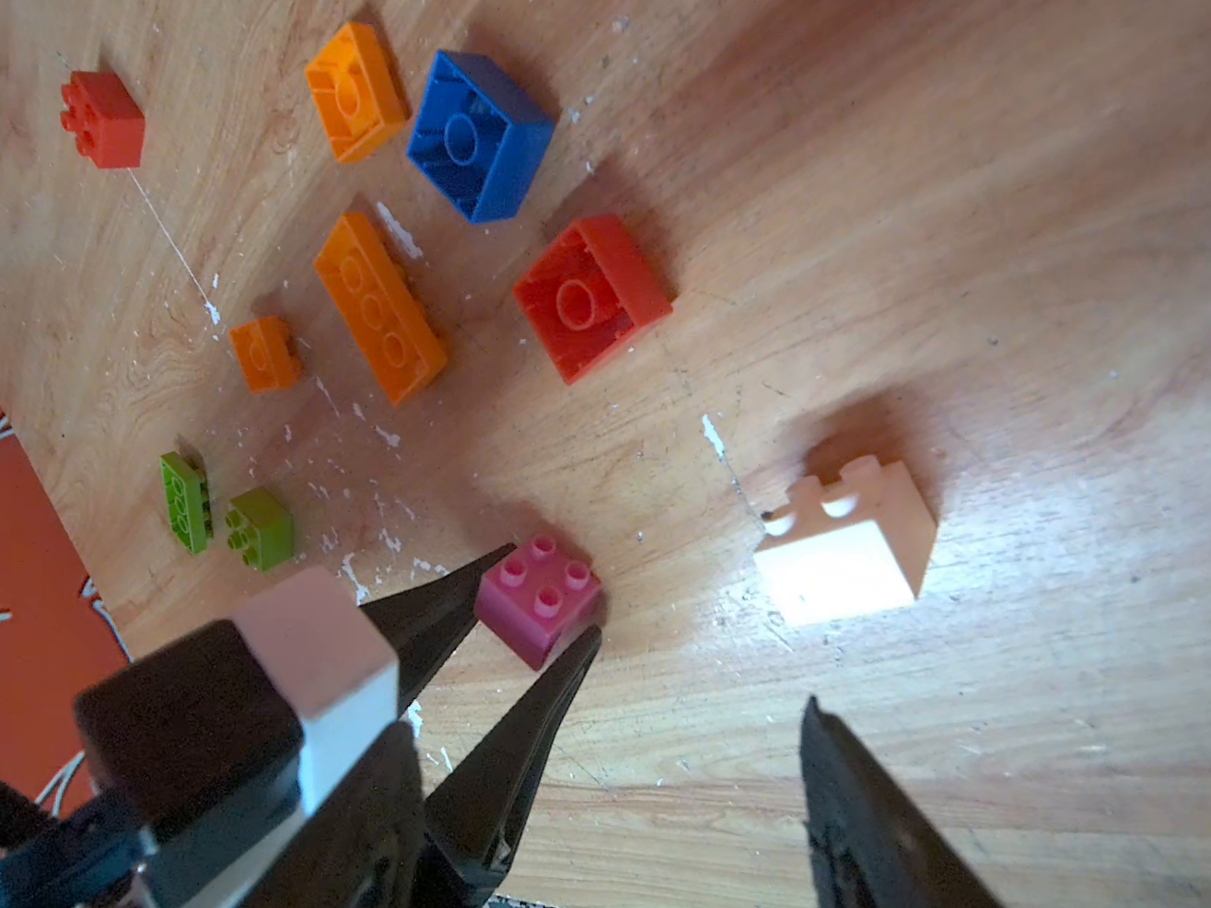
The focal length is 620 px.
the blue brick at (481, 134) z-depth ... 173 millimeters
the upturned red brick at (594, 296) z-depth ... 166 millimeters
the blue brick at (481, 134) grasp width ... 39 millimeters
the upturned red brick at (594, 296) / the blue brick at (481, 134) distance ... 54 millimeters
